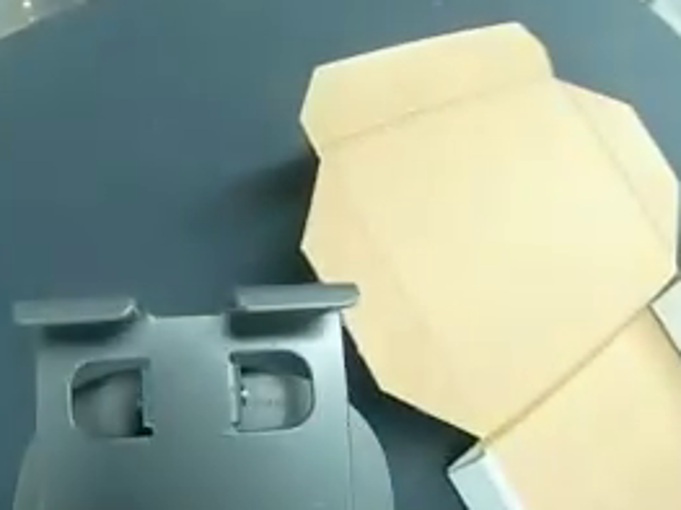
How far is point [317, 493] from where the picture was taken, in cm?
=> The camera is 10.0 cm from point [317, 493].
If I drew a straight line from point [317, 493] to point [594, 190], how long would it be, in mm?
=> About 263 mm apart.
